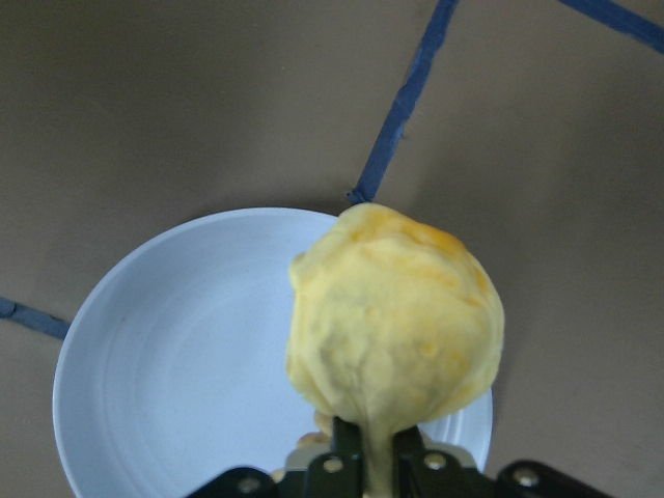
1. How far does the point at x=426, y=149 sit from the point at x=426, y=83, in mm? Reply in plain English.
Taking depth into account, the point at x=426, y=83 and the point at x=426, y=149 are 30 millimetres apart.
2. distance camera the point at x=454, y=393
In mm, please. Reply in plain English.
The camera sees the point at x=454, y=393 at a depth of 142 millimetres.
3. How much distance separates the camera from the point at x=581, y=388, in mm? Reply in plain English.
From the lens, the point at x=581, y=388 is about 253 millimetres away.
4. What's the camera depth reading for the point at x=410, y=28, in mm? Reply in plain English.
The camera sees the point at x=410, y=28 at a depth of 222 millimetres.
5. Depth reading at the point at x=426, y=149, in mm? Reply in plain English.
The estimated depth of the point at x=426, y=149 from the camera is 231 millimetres.
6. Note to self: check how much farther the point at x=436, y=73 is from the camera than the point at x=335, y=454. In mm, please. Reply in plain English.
Along the optical axis, the point at x=436, y=73 lies beyond the point at x=335, y=454 by 109 millimetres.
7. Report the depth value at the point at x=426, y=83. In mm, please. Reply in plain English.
The distance between the lens and the point at x=426, y=83 is 226 millimetres.
